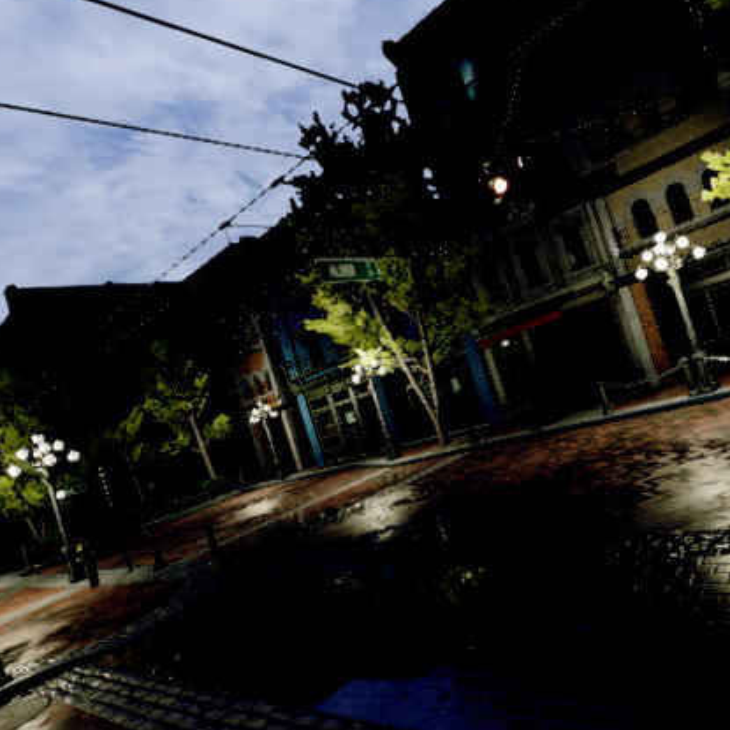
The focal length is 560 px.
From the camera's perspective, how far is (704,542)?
15.3 ft

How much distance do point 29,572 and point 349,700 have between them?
21347 mm

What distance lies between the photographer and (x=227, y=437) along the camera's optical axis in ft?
107

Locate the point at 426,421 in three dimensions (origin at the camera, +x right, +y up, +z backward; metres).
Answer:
(2.73, -2.44, -23.74)

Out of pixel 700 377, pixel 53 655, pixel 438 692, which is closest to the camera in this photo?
pixel 438 692

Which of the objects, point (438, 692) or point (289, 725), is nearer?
point (438, 692)

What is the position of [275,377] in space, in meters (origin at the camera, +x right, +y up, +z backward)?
(-4.38, -0.68, -28.91)

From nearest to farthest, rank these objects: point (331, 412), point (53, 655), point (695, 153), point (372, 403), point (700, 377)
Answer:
1. point (53, 655)
2. point (700, 377)
3. point (695, 153)
4. point (372, 403)
5. point (331, 412)

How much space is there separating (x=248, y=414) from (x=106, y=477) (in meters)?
17.8

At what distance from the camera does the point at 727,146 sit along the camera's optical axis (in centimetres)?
1448

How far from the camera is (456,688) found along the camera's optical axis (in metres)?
3.73

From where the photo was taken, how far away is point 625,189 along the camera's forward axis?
53.8ft

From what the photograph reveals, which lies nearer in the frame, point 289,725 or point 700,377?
point 289,725

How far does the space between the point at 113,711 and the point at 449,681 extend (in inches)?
138

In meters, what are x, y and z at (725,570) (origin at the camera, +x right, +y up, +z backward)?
(2.77, -1.58, -4.05)

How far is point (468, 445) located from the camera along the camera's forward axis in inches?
625

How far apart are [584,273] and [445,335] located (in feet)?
15.8

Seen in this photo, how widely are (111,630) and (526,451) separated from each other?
8756 millimetres

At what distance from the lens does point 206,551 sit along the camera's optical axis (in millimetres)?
13126

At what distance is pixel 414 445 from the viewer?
2179 cm

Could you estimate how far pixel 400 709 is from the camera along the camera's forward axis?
146 inches

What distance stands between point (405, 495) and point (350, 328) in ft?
26.7
